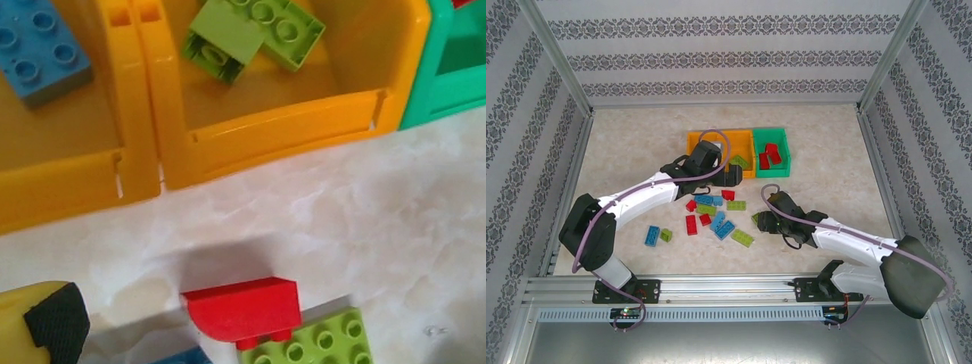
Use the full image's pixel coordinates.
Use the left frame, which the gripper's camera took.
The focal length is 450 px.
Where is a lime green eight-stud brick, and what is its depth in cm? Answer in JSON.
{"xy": [308, 361], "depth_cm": 21.2}
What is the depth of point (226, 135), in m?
0.185
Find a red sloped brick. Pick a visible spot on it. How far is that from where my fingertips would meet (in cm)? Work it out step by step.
Where the fingertips would meet: at (303, 306), depth ≈ 9.4 cm
Red sloped brick: at (245, 308), depth ≈ 18.6 cm
Ahead = object depth - fingertip depth = 18.6 - 9.4 = 9.2 cm
Right of the fingertips ≈ -2.4 cm
Down from the fingertips ≈ 3.5 cm
Straight-line distance = sqrt(ahead^2 + right^2 + down^2) = sqrt(9.2^2 + (-2.4)^2 + 3.5^2) = 10.1 cm
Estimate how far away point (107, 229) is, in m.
0.202
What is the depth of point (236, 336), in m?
0.183
